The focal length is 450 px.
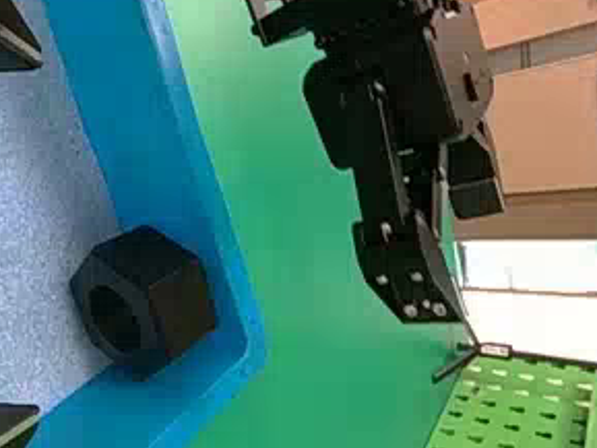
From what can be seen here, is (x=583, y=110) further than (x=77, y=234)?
Yes

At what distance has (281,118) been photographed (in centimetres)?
52.8

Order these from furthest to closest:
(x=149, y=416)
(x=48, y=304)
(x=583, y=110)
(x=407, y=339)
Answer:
(x=583, y=110)
(x=407, y=339)
(x=48, y=304)
(x=149, y=416)

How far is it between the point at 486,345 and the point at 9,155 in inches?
35.36

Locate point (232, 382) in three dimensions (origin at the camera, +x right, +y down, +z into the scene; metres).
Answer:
(-0.044, 0.105, 0.288)

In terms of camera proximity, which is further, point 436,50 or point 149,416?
point 149,416

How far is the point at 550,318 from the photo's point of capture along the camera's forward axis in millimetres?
1323

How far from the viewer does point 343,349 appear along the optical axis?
0.61 metres

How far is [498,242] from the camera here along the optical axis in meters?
2.61

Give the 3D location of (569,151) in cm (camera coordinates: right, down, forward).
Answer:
(124.5, -33.3, 218.1)

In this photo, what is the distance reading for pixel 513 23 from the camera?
87.76 inches

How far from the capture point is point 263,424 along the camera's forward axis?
47.5 centimetres

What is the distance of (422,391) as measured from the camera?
2.685 ft

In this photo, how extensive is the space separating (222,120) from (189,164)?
18.2 centimetres

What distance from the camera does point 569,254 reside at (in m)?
2.44

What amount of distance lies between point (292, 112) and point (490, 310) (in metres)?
1.10

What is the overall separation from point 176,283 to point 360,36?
17.7 centimetres

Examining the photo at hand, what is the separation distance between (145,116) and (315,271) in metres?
0.33

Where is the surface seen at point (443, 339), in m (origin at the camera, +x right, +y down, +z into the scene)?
(0.287, 0.233, 0.916)

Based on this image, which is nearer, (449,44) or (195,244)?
(449,44)

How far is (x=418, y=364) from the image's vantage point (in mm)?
812

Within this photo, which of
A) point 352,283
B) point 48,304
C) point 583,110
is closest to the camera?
point 48,304

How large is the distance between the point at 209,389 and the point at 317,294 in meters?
0.30
